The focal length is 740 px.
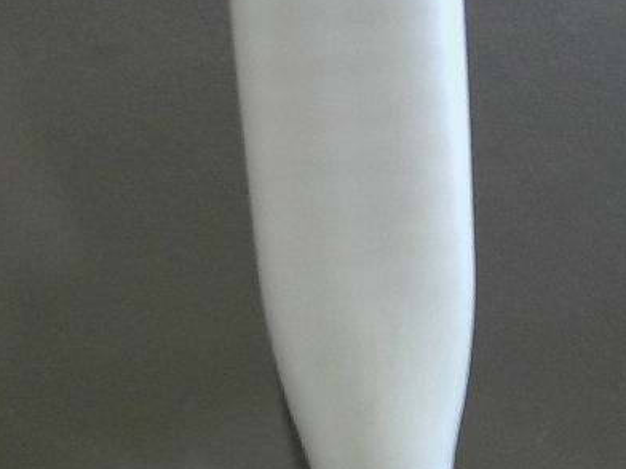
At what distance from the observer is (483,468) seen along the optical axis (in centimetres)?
19.3

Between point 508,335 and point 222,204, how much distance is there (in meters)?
0.081

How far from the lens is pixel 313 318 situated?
139 mm

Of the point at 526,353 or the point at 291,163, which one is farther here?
the point at 526,353

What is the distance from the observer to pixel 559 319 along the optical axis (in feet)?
0.618

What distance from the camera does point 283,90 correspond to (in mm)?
138

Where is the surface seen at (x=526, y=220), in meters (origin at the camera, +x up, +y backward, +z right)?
(0.003, -0.186, 0.054)

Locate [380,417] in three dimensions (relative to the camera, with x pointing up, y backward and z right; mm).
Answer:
(-34, -138, 13)

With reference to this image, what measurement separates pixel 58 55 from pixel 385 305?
10.7 cm

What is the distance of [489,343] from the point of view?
19.0cm

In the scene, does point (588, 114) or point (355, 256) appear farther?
point (588, 114)

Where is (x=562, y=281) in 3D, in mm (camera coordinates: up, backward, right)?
(-12, -187, 64)

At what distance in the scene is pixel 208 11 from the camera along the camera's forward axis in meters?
0.182

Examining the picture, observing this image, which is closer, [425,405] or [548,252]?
[425,405]

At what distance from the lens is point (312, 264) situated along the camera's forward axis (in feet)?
0.452

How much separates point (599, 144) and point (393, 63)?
0.244ft

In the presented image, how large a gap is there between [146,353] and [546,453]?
0.108m

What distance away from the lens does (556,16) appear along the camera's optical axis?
18.0 centimetres

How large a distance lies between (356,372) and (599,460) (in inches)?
3.66

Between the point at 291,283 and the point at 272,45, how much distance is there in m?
0.045

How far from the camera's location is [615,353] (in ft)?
0.620
